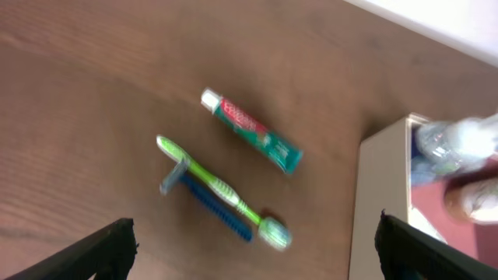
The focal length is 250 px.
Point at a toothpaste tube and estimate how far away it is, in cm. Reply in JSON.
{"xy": [282, 152], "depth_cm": 31.6}
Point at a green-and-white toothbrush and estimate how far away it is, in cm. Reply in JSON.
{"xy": [274, 232], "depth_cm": 26.9}
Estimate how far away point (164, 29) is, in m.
0.357
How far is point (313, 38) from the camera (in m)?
0.421
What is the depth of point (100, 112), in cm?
29.2
